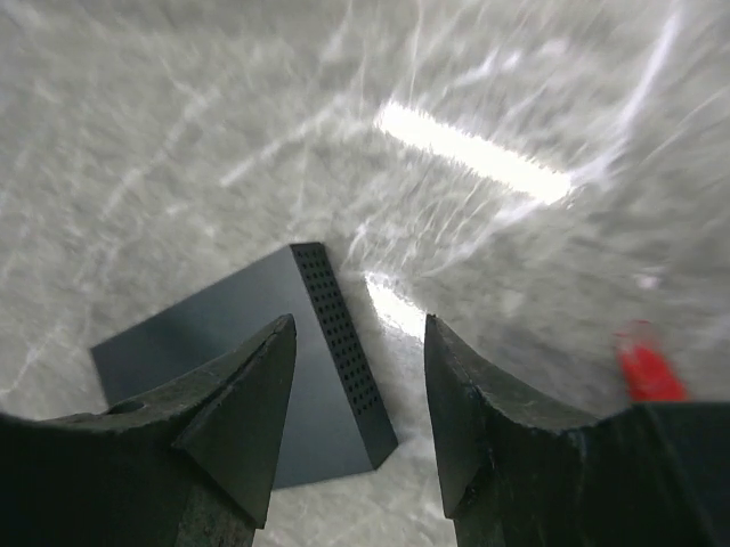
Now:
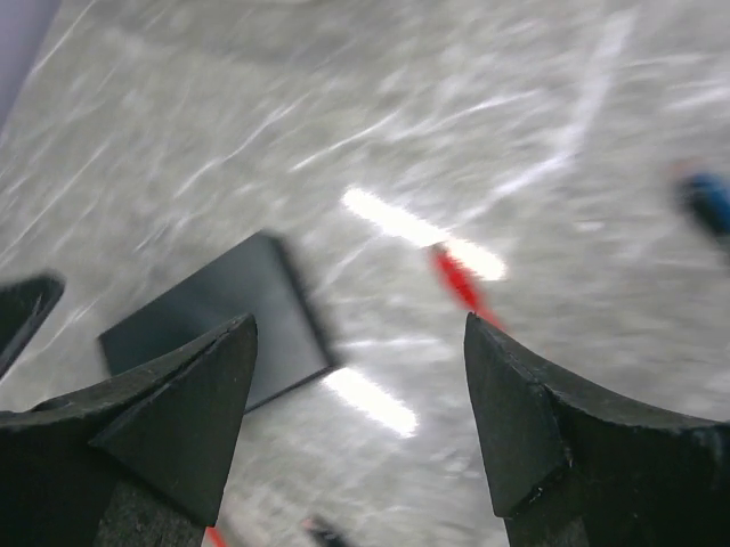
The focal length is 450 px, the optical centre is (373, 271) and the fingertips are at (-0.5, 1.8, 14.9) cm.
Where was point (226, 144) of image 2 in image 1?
[146, 146]
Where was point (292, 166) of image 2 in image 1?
[224, 178]
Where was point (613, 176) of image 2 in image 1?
[675, 196]
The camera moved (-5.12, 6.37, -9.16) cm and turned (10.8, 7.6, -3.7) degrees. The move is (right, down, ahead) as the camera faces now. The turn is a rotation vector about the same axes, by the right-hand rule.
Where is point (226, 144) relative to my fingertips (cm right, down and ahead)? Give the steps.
In image 1: (146, 146)
Lens distortion: small
Corrected for the turn = (146, 146) rotated by (-10.8, -7.6, 3.7) degrees = (82, 211)
Parallax in x = 82 - 226 = -144 px
Pixels from centre = 82 - 373 = -291 px
Depth = (focal length * move right - pixels from centre * move ahead) / parallax = (450 * (-5.12) - (-291) * (-9.16)) / (-144) = (-2304 - 2665.56) / (-144) = -4969.56 / (-144) = 34.5 cm
Right of the camera = (x - centre x) * depth / focal length = (226 - 373) * 34.5 / 450 = -11.3 cm
Down from the camera = (y - centre y) * depth / focal length = (144 - 271) * 34.5 / 450 = -9.7 cm
From the fingertips = (right, down, depth) - fingertips = (-11.3, -9.7, 34.5) - (-0.5, 1.8, 14.9) = (-10.8, -11.5, 19.6) cm
Would closing now pinch that exact spot? no
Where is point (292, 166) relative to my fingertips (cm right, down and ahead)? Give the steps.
In image 1: (224, 178)
Lens distortion: small
Corrected for the turn = (224, 178) rotated by (-10.8, -7.6, 3.7) degrees = (163, 250)
Parallax in x = 163 - 292 = -129 px
Pixels from centre = 163 - 373 = -210 px
Depth = (focal length * move right - pixels from centre * move ahead) / parallax = (450 * (-5.12) - (-210) * (-9.16)) / (-129) = (-2304 - 1923.6) / (-129) = -4227.6 / (-129) = 32.8 cm
Right of the camera = (x - centre x) * depth / focal length = (292 - 373) * 32.8 / 450 = -5.9 cm
Down from the camera = (y - centre y) * depth / focal length = (166 - 271) * 32.8 / 450 = -7.7 cm
From the fingertips = (right, down, depth) - fingertips = (-5.9, -7.7, 32.8) - (-0.5, 1.8, 14.9) = (-5.4, -9.5, 17.9) cm
Would closing now pinch that exact spot? no
